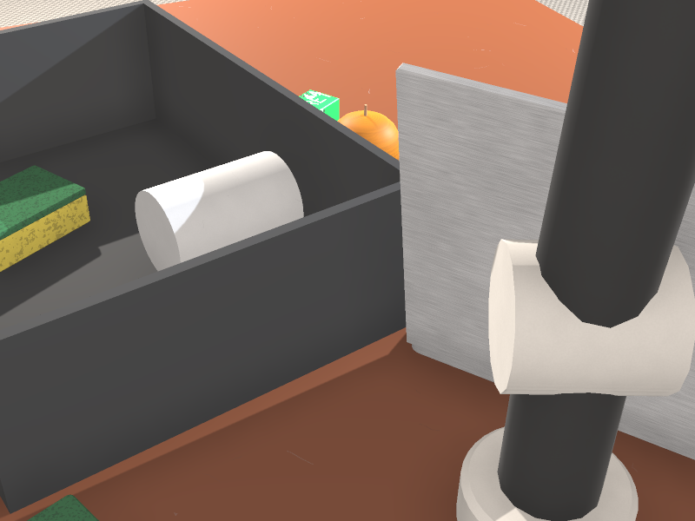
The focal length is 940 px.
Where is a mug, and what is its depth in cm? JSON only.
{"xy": [216, 207], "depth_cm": 66.6}
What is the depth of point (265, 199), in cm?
68.5
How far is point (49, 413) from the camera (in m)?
0.517
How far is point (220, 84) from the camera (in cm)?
79.3
